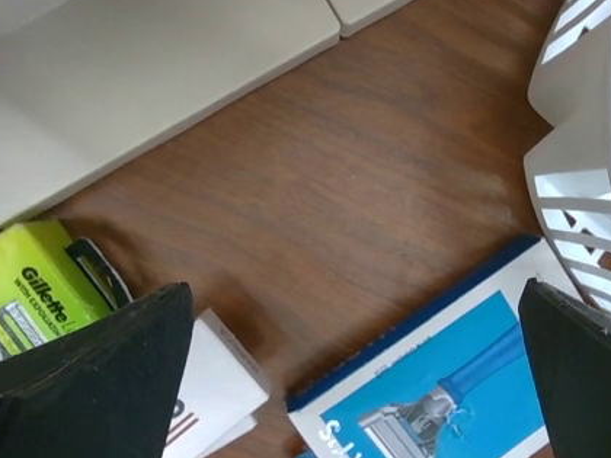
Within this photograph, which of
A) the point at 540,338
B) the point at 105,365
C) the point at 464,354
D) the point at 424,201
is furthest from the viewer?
the point at 424,201

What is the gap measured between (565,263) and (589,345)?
10.43 inches

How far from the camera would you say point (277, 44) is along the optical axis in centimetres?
34.1

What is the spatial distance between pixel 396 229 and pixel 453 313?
0.219ft

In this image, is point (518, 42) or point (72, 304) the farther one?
point (518, 42)

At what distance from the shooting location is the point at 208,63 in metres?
0.342

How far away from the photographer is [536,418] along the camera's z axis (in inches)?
13.61

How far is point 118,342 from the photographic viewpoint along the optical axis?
10.8 centimetres

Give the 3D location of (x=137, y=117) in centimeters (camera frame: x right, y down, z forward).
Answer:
(-9.6, -6.4, 33.8)

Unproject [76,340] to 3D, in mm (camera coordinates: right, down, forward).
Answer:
(-40, 20, 106)

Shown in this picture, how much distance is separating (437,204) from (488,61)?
0.100m

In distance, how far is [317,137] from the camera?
1.202 feet

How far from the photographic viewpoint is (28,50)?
0.337 metres

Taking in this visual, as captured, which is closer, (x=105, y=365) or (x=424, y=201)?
(x=105, y=365)

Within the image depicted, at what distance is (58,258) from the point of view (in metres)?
0.321

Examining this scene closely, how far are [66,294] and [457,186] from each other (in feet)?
0.791

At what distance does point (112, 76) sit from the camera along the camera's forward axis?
339mm

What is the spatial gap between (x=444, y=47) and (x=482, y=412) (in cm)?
23.4

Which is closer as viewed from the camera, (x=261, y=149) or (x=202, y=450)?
(x=202, y=450)

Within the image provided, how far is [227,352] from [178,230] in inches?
3.80

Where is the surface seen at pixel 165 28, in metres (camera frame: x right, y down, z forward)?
(-0.082, -0.117, 0.342)

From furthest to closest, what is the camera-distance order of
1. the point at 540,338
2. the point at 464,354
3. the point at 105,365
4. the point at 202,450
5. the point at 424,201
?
the point at 424,201
the point at 464,354
the point at 202,450
the point at 540,338
the point at 105,365

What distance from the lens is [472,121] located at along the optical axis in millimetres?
369
